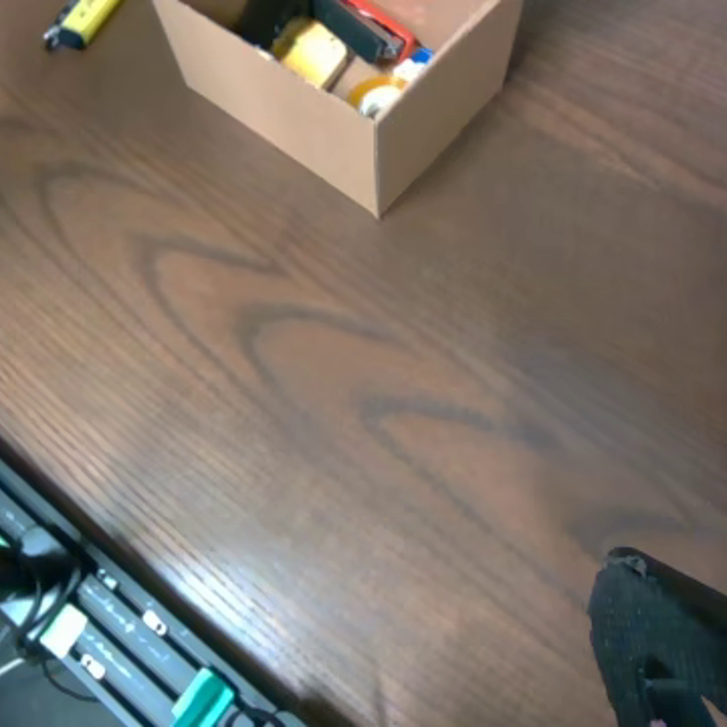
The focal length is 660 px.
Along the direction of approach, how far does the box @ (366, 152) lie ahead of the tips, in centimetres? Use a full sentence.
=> The approach depth from the fingertips to the box @ (366, 152) is about 33.1 centimetres.
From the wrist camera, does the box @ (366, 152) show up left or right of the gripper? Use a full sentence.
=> Aligning the TCP with the box @ (366, 152) requires a shift to the right.
